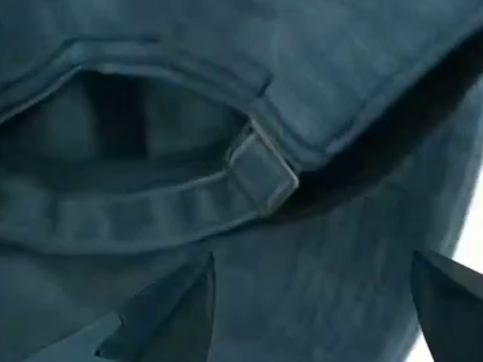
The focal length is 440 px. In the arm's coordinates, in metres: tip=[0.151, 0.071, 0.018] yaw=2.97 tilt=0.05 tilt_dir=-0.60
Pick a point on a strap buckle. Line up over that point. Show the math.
Strap buckle: pixel (262, 163)
Where the gripper would land: (318, 224)
Offset right in the image ≈ -0.017 m
Offset up in the image ≈ 0.022 m
Image right, in the arm's axes = (cos(yaw), sin(yaw)) = (cos(2.97), sin(2.97)) = (-0.985, 0.171)
Image up, in the arm's axes = (-sin(yaw), cos(yaw)) = (-0.171, -0.985)
Move = offset right · image right + offset up · image up = -0.017 · (-0.985, 0.171) + 0.022 · (-0.171, -0.985) = (0.013, -0.025) m
Target = tip + move = (0.151, 0.071) + (0.013, -0.025) = (0.164, 0.046) m
Length of the move = √(0.013² + (-0.025)²) = 0.028 m
Already lined up (within 0.02 m)? 0.028 ≥ 0.02, so no
